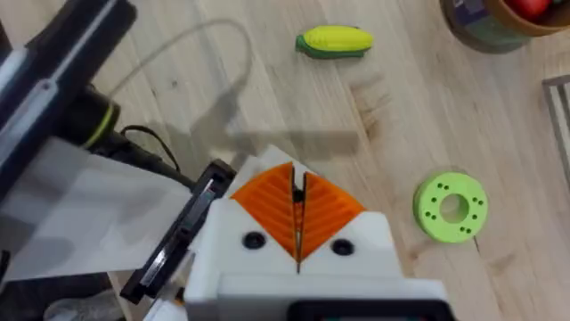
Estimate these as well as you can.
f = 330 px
If you measured from the camera, would pixel [58, 90] or the bucket near [477, 32] be closer?
Answer: pixel [58, 90]
What's the depth of pixel [262, 39] in this frame?
Answer: 39.6 centimetres
Let me know the depth of the yellow vegetable near [334, 40].
Answer: 37.0 centimetres
Give me the depth of pixel [524, 22].
Answer: 31.7 centimetres
So how far away from us is pixel [522, 30] in this picture?
Answer: 33.1 centimetres
What distance separates pixel [429, 24] from the camera?
Answer: 41.1 centimetres
Work out how far pixel [96, 83] is from the yellow vegetable near [334, 40].
Answer: 28.3 centimetres
How far off is pixel [430, 276] from whoever took this picture?
Answer: 42.4 centimetres
